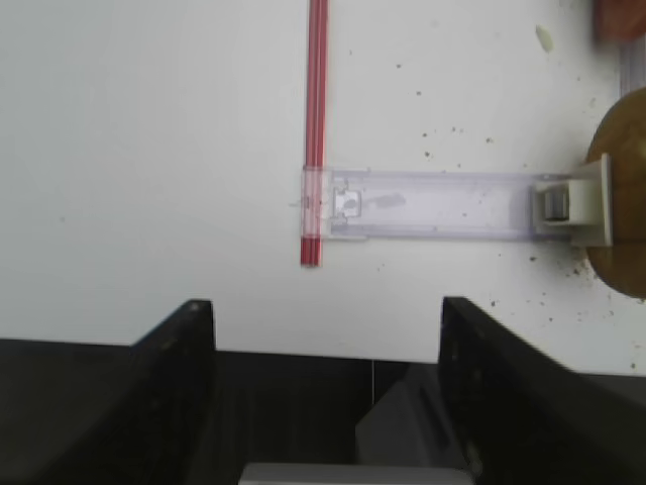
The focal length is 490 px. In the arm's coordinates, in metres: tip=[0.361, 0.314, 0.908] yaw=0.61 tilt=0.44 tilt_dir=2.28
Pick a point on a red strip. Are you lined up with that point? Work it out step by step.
Red strip: at (317, 51)
Going straight down, the gripper lands at: (337, 289)
Error right in the picture ≈ -0.010 m
Error up in the picture ≈ 0.131 m
Picture right, in the arm's axes = (cos(yaw), sin(yaw)) = (cos(0.61), sin(0.61)) = (0.820, 0.573)
Picture up, in the arm's axes = (-sin(yaw), cos(yaw)) = (-0.573, 0.820)
Move = error right · picture right + error up · picture up = -0.010 · (0.820, 0.573) + 0.131 · (-0.573, 0.820) = (-0.083, 0.102) m
Target = tip + move = (0.361, 0.314) + (-0.083, 0.102) = (0.278, 0.416) m
Length of the move = √((-0.083)² + 0.102²) = 0.132 m
Lined up (within 0.02 m)? 0.132 ≥ 0.02, so no
